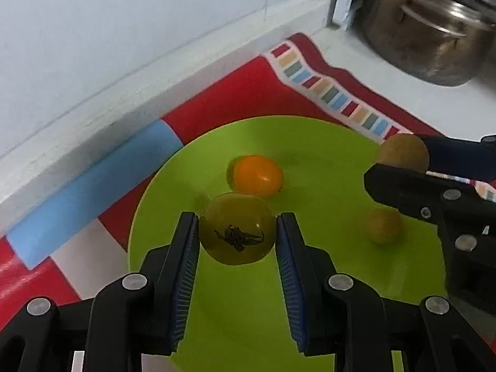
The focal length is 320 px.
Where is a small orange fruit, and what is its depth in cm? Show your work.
Location: (257, 173)
Edges: (228, 170), (283, 181)
Apparent size = √((283 - 228)² + (181 - 170)²) = 56 px
Real size ≈ 3.9 cm
Depth = focal length × real size / apparent size = 320 × 3.9 / 56 = 22.3 cm
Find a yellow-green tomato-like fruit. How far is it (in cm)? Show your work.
Location: (238, 228)
Edges: (199, 229), (275, 229)
Apparent size = 275 - 199 = 76 px
Real size ≈ 2.7 cm
Depth = focal length × real size / apparent size = 320 × 2.7 / 76 = 11.4 cm
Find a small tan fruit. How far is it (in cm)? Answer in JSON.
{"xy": [383, 225], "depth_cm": 19.9}
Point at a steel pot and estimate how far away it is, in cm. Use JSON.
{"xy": [426, 35], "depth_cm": 31.1}
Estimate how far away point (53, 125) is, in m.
0.203
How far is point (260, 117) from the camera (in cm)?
26.6
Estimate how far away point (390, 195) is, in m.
0.125
